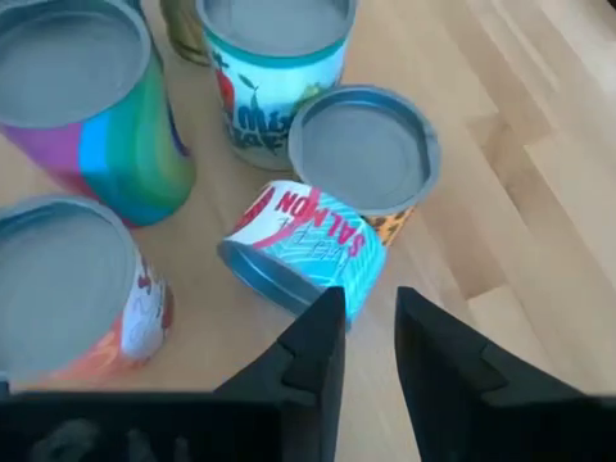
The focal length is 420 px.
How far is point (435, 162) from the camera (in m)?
0.176
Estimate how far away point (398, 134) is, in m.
0.185
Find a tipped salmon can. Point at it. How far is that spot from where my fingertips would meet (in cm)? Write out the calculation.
Where the fingertips would meet: pixel (376, 301), depth ≈ 10.9 cm
Tipped salmon can: pixel (304, 254), depth ≈ 15.0 cm
Ahead = object depth − fingertip depth = 15.0 − 10.9 = 4.1 cm
Right of the fingertips ≈ -2.2 cm
Down from the fingertips ≈ -1.0 cm
Straight-line distance = √(ahead² + right² + down²) = √(4.1² + (-2.2)² + (-1.0)²) = 4.8 cm
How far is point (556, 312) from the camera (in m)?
0.372
